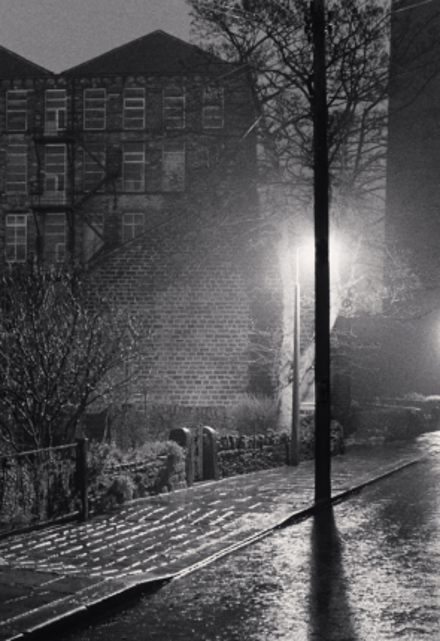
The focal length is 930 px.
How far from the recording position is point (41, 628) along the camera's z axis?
600cm

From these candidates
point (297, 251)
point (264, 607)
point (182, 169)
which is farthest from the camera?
point (182, 169)

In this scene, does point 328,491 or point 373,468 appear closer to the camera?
point 328,491

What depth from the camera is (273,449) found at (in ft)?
61.9

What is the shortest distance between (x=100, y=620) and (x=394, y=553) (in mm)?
3739

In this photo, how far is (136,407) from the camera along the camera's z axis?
76.2 ft

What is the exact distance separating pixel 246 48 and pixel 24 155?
31457 millimetres

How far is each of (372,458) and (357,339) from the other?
7069mm

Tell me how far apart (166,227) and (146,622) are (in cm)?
1860

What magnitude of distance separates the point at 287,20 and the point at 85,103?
31426 millimetres

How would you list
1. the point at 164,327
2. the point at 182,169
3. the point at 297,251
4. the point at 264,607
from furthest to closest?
the point at 182,169 > the point at 164,327 > the point at 297,251 > the point at 264,607

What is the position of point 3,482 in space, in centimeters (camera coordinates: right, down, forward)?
(-242, 181, 1036)

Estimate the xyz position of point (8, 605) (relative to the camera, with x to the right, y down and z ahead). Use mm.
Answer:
(-1479, 1993, 6492)

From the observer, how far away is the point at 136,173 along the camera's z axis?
5384 cm

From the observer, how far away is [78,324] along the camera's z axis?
47.3 ft

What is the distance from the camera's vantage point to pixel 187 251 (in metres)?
24.3

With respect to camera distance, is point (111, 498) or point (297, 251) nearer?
point (111, 498)

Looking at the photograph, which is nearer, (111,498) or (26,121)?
(111,498)

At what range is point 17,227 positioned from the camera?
179 ft

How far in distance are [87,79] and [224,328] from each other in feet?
114

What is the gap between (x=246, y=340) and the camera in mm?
23911

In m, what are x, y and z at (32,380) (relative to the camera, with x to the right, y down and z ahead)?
(-2.67, 0.86, 13.18)

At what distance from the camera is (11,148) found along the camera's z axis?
55.0 metres
